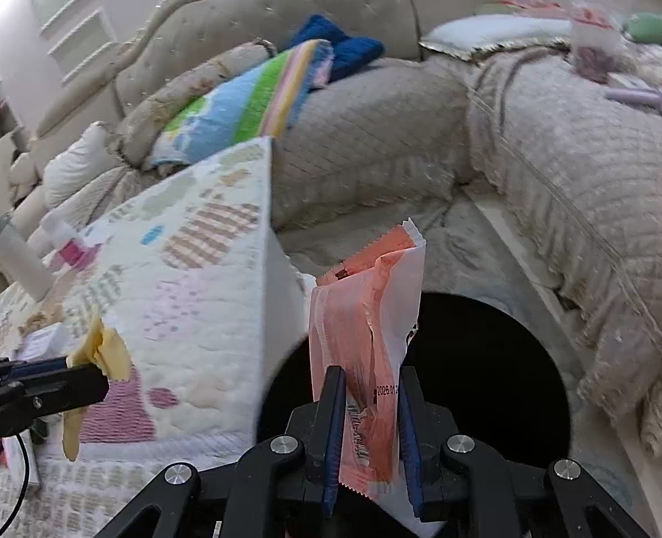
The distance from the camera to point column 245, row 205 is 40.0 centimeters.
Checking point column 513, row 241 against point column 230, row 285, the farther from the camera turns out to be point column 513, row 241.
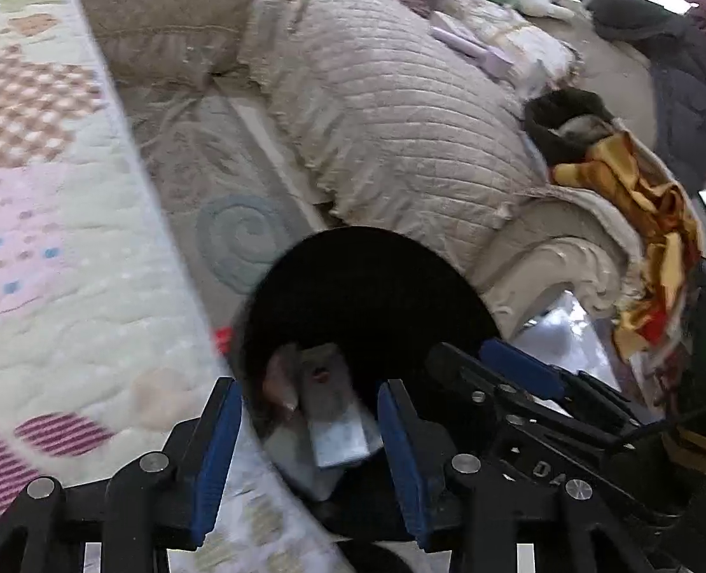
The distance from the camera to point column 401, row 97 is 65.6 centimeters.
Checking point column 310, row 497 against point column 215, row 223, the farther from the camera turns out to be point column 215, row 223.
